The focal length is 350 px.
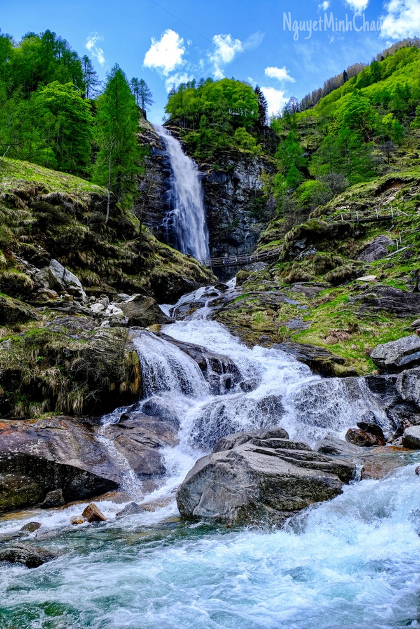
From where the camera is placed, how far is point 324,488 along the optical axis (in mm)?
6605

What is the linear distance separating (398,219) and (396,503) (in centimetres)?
2936

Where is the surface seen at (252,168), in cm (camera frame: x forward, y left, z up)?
(5475, -658, 2277)

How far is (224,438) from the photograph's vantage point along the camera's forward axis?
953cm

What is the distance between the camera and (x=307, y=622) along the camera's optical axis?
357 centimetres

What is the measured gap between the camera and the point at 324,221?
31859 mm

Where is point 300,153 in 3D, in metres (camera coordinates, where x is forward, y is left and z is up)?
(51.62, -13.30, 23.61)

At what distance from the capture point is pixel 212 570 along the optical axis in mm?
4793

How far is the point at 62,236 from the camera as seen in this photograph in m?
21.4

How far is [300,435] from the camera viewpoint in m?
11.8

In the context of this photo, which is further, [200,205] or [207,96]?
[207,96]

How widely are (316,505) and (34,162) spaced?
30812 millimetres

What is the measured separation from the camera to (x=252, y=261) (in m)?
39.8

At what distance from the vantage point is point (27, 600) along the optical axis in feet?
13.4

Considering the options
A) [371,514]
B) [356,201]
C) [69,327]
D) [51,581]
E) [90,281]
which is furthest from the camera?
[356,201]

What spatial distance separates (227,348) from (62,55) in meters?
55.1

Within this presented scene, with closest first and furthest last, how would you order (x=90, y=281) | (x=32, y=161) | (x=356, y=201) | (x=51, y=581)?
(x=51, y=581)
(x=90, y=281)
(x=32, y=161)
(x=356, y=201)

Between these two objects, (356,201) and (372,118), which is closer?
(356,201)

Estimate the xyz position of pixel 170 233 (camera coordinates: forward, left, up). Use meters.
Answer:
(41.28, 4.59, 9.48)

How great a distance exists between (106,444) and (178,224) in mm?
35427

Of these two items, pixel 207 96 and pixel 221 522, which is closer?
pixel 221 522

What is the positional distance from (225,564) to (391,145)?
2164 inches

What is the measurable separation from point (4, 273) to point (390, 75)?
90879mm
